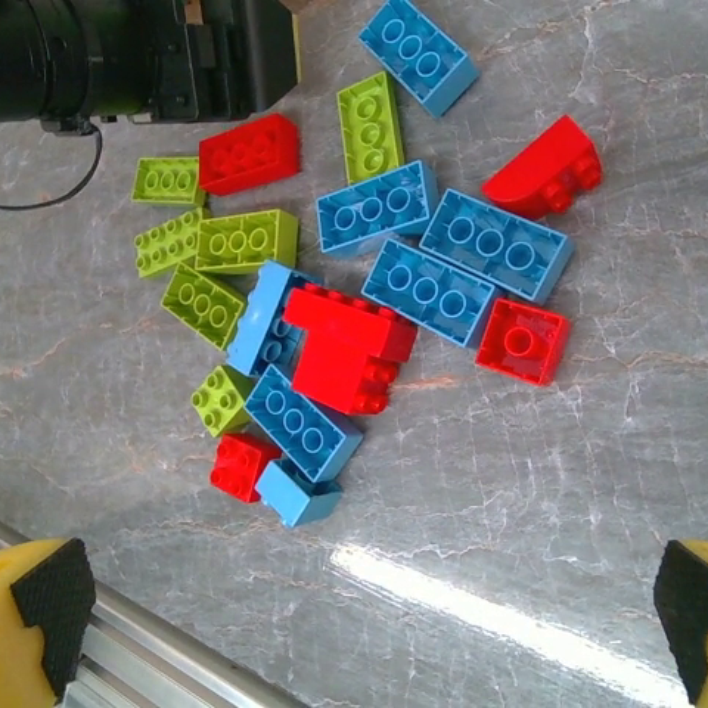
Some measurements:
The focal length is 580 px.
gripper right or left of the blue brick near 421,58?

left

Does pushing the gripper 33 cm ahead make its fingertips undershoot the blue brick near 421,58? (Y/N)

N

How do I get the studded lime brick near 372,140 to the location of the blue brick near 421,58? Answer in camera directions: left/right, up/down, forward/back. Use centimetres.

right 2.5 cm / up 3.2 cm / back 2.9 cm

